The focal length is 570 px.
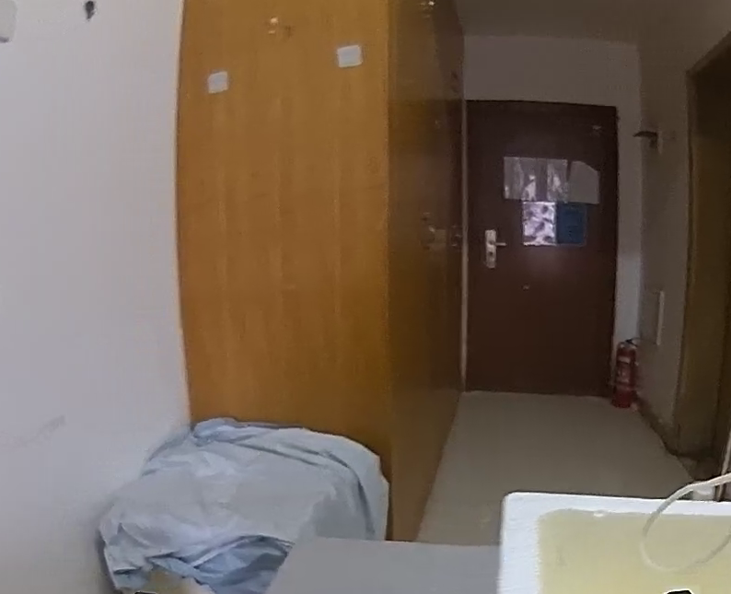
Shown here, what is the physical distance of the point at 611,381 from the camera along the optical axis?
11.580 feet

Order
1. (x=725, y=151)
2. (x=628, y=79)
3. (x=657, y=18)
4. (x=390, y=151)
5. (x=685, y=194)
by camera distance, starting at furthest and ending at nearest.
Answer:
(x=628, y=79), (x=657, y=18), (x=685, y=194), (x=725, y=151), (x=390, y=151)

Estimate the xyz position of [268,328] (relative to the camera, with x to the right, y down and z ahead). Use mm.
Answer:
(-254, 77, 1477)

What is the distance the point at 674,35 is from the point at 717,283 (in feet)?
4.717

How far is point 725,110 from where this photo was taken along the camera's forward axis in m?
2.305

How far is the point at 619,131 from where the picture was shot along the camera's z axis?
3.497 metres

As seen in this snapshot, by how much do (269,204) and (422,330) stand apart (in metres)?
0.766

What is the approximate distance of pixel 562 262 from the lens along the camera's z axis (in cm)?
366.9

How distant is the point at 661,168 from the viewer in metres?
3.016

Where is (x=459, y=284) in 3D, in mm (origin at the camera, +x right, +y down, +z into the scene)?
(582, -87, 3510)

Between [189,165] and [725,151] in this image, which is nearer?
[189,165]

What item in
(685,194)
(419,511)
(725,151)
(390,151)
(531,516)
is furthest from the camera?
(685,194)

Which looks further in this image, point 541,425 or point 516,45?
point 516,45

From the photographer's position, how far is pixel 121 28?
119.9 cm

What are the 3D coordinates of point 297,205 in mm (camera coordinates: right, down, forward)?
(-171, -235, 1426)

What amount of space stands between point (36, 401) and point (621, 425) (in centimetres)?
307.6

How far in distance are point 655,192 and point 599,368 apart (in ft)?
4.230

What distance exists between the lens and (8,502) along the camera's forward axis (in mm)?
859

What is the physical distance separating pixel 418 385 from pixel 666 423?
170.9 centimetres

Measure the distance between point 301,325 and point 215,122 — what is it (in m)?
0.606

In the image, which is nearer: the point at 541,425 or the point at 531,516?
the point at 531,516

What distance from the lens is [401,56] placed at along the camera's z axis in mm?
1505

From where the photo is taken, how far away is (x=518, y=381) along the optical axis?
3792 millimetres
